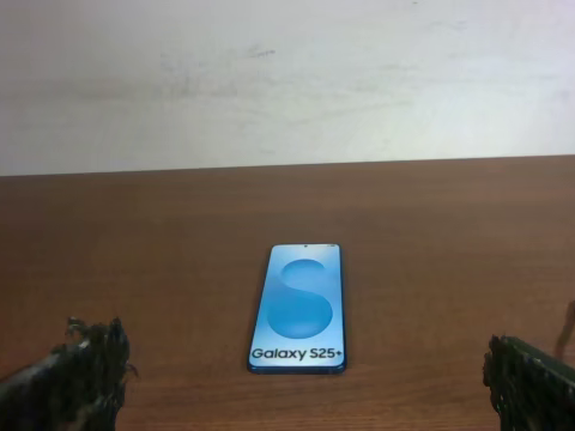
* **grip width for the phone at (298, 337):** 74 mm
